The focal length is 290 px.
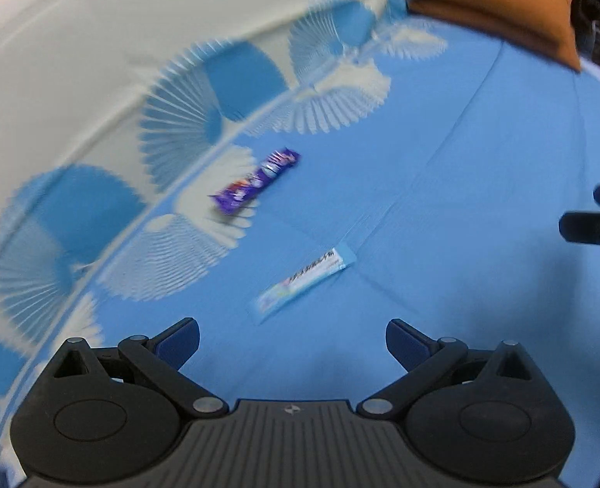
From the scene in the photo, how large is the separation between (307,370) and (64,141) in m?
0.383

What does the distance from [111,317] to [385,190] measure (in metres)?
0.341

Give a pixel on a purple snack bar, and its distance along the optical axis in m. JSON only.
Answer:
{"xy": [257, 181], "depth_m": 0.316}

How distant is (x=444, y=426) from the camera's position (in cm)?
4.8

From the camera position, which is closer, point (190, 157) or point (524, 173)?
point (524, 173)

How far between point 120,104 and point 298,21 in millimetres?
348

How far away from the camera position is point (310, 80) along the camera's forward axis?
442mm

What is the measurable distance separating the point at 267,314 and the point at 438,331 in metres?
0.141

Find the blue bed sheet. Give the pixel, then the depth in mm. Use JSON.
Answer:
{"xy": [457, 186], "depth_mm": 255}

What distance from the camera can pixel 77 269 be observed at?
1.036 ft

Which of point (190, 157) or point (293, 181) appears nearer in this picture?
point (293, 181)

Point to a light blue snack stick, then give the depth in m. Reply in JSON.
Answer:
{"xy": [306, 279], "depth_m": 0.246}

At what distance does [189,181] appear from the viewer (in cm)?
36.9

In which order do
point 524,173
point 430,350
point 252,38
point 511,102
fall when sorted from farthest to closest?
point 252,38 > point 511,102 > point 524,173 > point 430,350

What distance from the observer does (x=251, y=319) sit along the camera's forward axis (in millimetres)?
240

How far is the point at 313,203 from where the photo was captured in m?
0.291

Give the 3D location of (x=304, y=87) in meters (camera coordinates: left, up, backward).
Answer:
(-0.009, 0.261, -0.431)

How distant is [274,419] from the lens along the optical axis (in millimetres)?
54

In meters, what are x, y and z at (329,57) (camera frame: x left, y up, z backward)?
(-0.060, 0.366, -0.477)

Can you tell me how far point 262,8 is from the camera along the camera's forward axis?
1.196 feet
